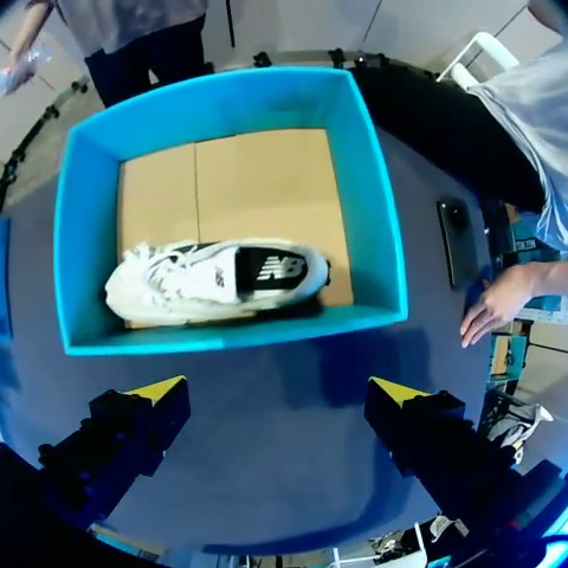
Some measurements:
Exceeds 10 cm in width: the white sneaker at (179, 283)? (Y/N)

N

What's the distance from my viewpoint to the white sneaker at (179, 283)?

24.8 cm

